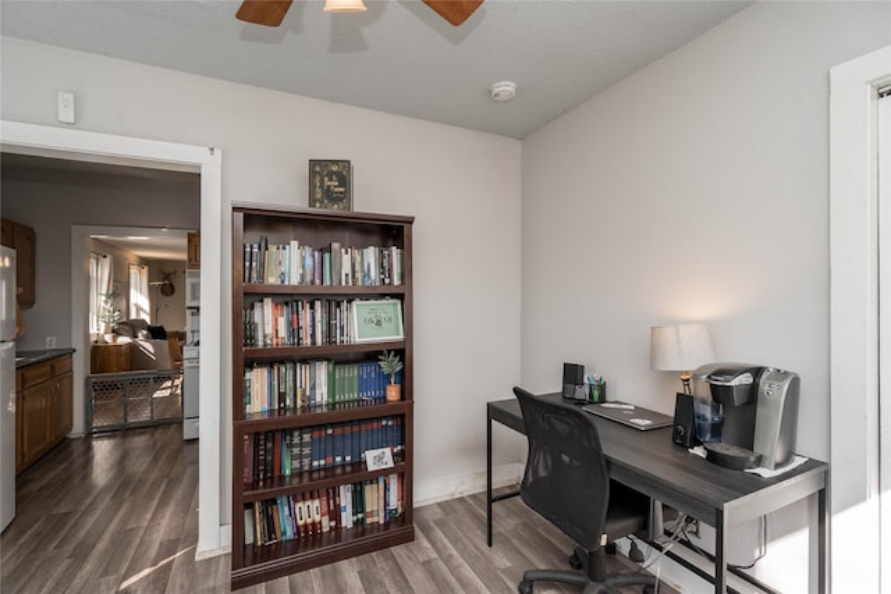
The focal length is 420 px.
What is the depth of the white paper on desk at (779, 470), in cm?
139.5
